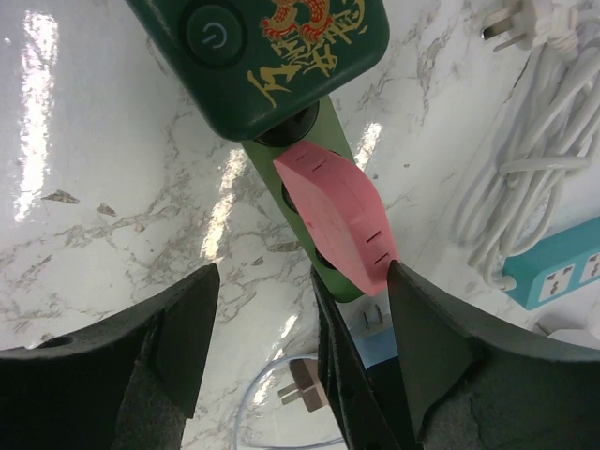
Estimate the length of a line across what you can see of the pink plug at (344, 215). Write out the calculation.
Physical size ≈ 7.3 cm
Opposite edges: (305, 140), (383, 288)
Apparent size = sqrt((383 - 305)^2 + (288 - 140)^2) = 167 px
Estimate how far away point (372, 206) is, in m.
0.14
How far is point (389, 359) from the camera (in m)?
0.27
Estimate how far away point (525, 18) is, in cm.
19.0
